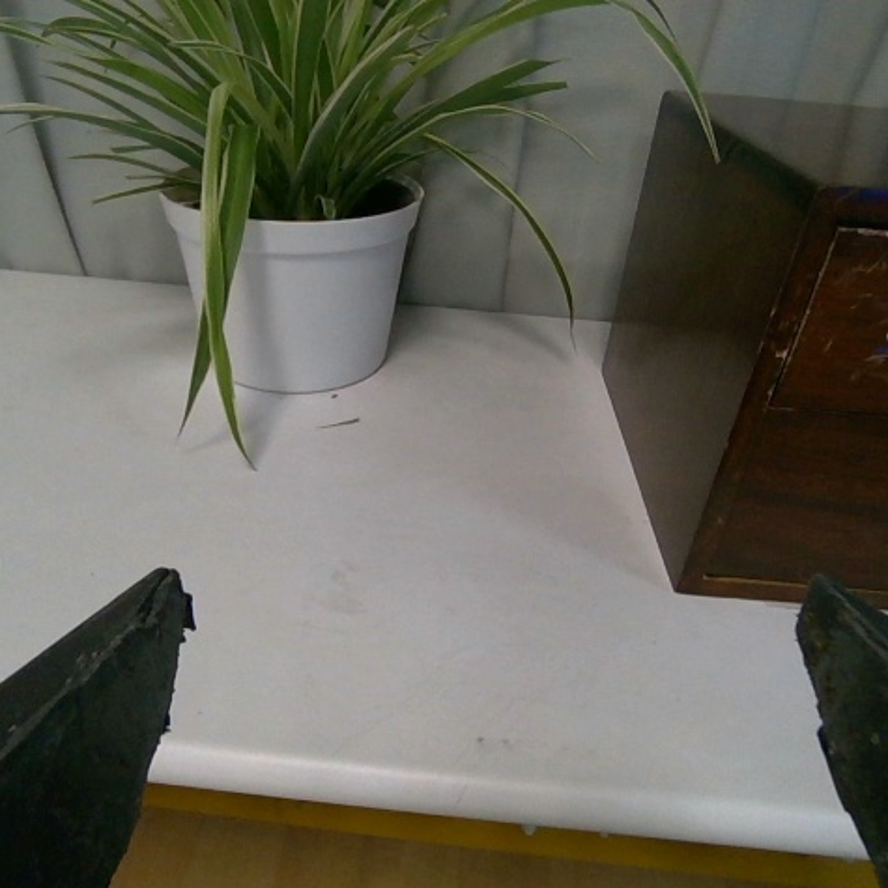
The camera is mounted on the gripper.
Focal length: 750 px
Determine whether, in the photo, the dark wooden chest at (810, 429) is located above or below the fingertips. Above.
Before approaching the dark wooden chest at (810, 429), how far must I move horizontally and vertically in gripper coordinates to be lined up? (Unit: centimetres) Right 16.3 centimetres, down 8.4 centimetres.
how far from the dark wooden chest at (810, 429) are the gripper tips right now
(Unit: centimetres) Approximately 27.9 centimetres.
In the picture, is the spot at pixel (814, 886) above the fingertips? No.
